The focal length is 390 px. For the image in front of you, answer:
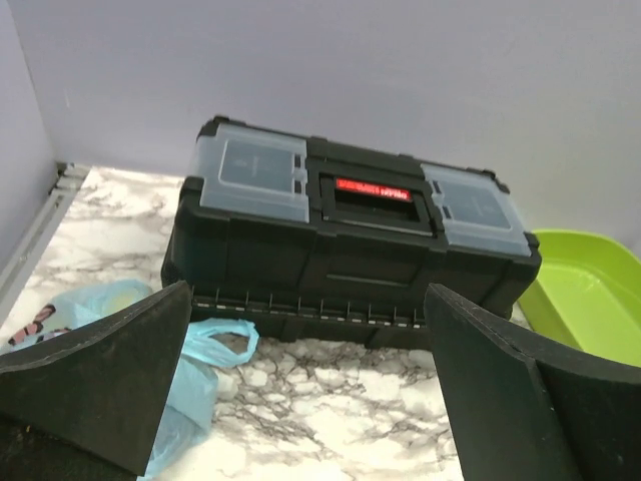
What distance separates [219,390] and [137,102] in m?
0.434

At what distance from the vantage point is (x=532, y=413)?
2.95 inches

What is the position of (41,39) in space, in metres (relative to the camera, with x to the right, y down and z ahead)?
(-0.373, -0.272, 0.514)

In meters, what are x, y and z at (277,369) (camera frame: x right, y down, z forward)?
(-0.056, 0.154, 0.487)

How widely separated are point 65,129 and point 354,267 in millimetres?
519

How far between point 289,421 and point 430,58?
0.524 m

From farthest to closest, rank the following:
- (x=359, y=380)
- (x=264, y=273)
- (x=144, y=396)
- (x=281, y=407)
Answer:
(x=359, y=380), (x=281, y=407), (x=264, y=273), (x=144, y=396)

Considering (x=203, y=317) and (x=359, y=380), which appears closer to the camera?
(x=203, y=317)

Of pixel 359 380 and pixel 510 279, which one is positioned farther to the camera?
pixel 359 380

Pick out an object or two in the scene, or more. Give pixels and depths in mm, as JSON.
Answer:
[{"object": "toolbox", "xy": [351, 234], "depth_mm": 380}]

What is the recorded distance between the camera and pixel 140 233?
57.4 centimetres

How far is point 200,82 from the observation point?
22.39 inches

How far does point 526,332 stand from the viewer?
0.098m

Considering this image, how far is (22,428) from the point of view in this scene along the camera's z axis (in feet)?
0.224

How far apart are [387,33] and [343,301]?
1.231 ft

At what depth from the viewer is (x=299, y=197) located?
39.7 centimetres

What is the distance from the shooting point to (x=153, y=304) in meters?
0.121

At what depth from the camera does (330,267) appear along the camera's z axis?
1.318 ft
